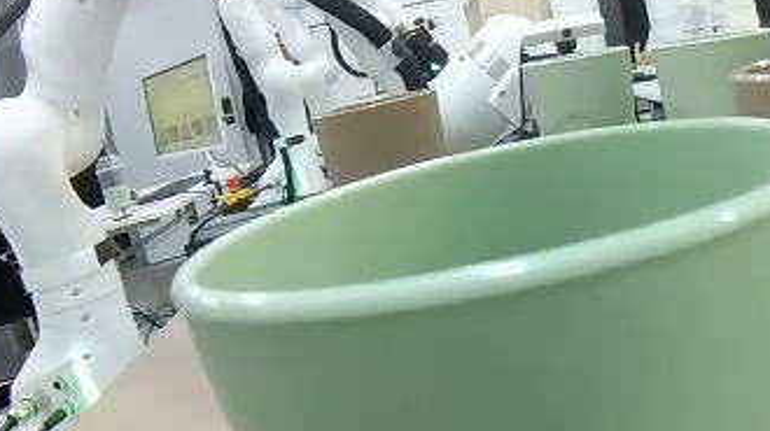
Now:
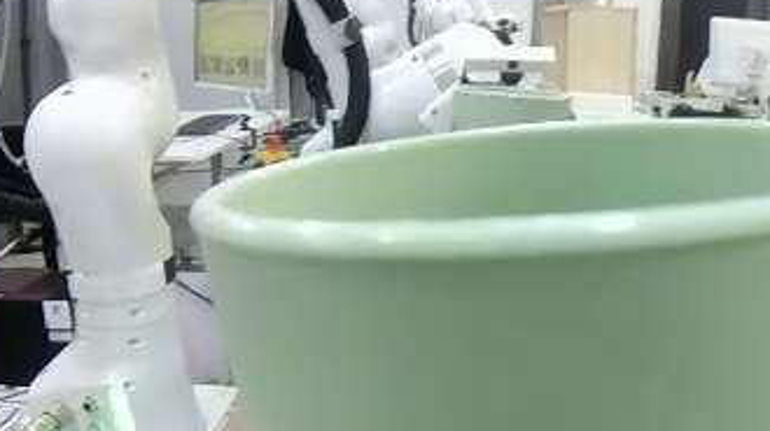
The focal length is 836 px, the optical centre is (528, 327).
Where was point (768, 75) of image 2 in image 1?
[710, 25]
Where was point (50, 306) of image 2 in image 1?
hidden
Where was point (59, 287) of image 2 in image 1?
hidden
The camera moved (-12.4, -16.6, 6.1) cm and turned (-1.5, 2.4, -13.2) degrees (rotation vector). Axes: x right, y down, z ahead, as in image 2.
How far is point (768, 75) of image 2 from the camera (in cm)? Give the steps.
Match in image 1: (710, 25)
Lens distortion: too large to triangulate
Depth by eye: about 509.0 cm
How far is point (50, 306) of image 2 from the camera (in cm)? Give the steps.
Match in image 1: hidden, so can't triangulate
Depth by eye: about 208.8 cm
